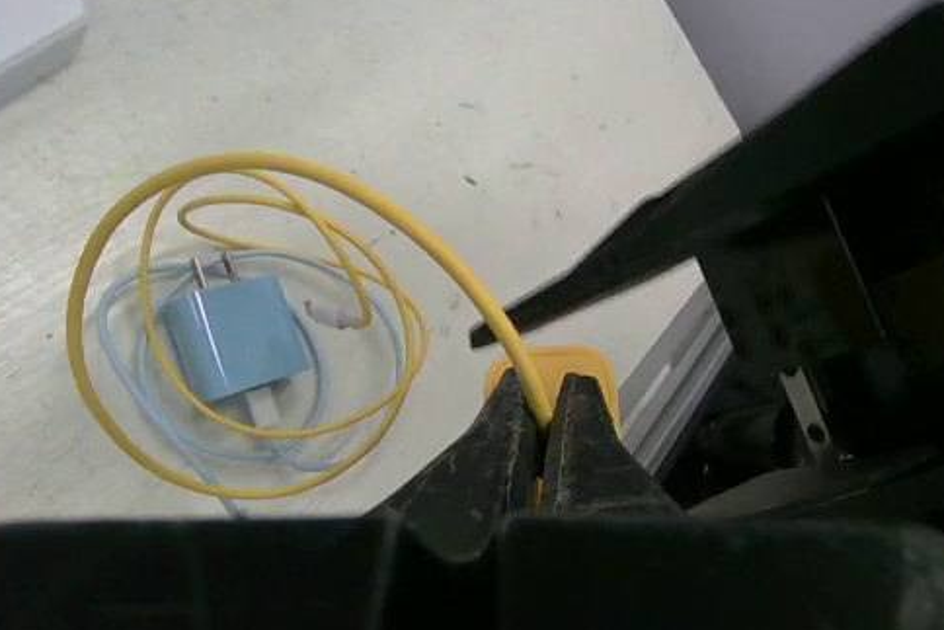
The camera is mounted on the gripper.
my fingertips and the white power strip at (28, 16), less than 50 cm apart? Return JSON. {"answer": true}
